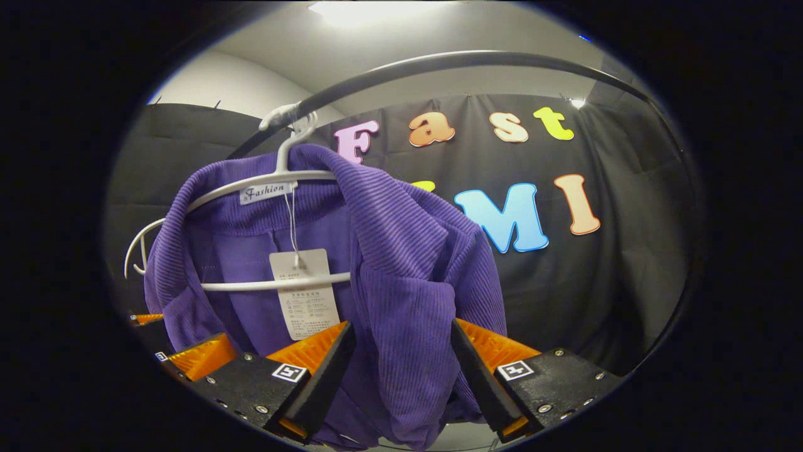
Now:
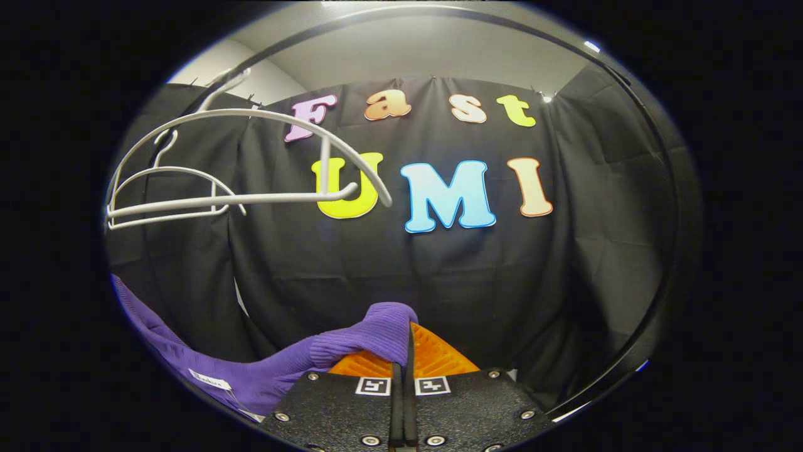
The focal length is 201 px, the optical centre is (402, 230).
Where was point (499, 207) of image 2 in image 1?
[550, 228]
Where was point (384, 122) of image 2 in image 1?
[431, 148]
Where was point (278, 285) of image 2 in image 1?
hidden
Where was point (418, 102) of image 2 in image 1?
[459, 123]
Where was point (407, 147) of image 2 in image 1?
[457, 174]
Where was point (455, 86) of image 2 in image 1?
[492, 103]
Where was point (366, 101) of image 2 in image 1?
[409, 126]
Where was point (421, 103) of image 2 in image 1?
[463, 125]
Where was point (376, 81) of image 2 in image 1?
[414, 104]
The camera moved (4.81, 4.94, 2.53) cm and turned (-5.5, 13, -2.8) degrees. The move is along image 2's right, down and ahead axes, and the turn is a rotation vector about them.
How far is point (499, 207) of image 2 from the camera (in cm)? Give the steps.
In image 1: (550, 228)
Lens distortion: too large to triangulate
Depth by eye ≈ 69.9 cm
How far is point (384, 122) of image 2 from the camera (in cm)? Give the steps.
In image 1: (431, 148)
Lens distortion: too large to triangulate
Depth by eye ≈ 77.8 cm
